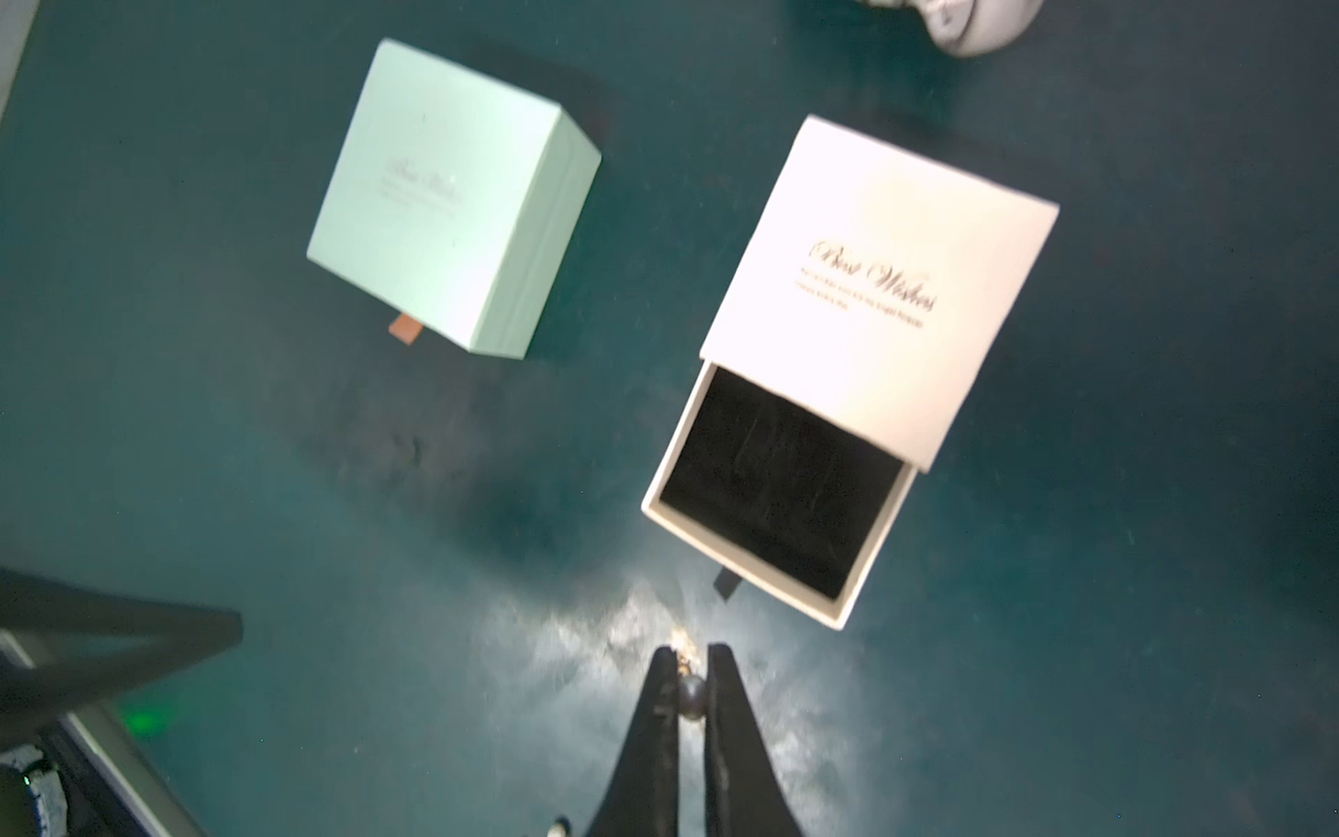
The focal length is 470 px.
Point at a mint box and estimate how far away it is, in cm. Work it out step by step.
Pixel: (467, 164)
Edges: (338, 159), (565, 247)
Span in the image = sqrt((565 - 338)**2 + (247 - 159)**2) = 243 px
Physical span ~ 10.2 cm
Distance = focal length * physical span / span in the image = 470 * 10.2 / 243 = 19.7 cm
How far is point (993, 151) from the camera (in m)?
0.173
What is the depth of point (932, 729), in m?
0.175
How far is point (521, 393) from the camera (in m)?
0.222
